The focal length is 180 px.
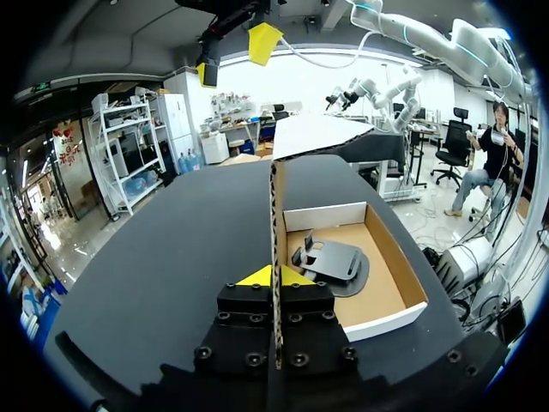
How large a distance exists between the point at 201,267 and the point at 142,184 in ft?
11.036

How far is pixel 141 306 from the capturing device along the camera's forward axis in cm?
17.3

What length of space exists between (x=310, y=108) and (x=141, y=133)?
13.296 feet

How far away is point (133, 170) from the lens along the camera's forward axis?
2413 mm

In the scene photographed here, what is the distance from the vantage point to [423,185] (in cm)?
187.0

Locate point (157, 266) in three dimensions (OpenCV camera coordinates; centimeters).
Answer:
(-20.4, 11.2, 24.9)

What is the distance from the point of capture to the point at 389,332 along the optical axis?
0.394ft

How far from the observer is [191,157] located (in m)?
3.430

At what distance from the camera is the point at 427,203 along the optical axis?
5.034ft

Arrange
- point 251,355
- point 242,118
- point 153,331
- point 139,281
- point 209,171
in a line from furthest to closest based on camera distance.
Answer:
point 242,118 → point 209,171 → point 139,281 → point 153,331 → point 251,355

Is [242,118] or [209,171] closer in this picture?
[209,171]

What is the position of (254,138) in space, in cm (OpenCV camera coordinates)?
(-53.6, -154.7, 424.5)

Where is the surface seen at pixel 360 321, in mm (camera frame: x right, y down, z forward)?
(86, 122, 140)

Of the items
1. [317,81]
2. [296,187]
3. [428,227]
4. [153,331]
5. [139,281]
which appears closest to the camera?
[153,331]

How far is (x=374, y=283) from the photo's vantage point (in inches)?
6.99

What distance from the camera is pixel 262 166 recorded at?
0.627m

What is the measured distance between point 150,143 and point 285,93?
3479 millimetres

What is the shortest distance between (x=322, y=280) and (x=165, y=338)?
0.208 meters

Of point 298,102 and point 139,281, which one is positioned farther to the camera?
point 298,102

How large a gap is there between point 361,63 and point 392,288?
5514mm

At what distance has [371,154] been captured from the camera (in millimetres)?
1139

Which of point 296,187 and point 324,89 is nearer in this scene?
point 296,187

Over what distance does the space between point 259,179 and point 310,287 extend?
1.485ft
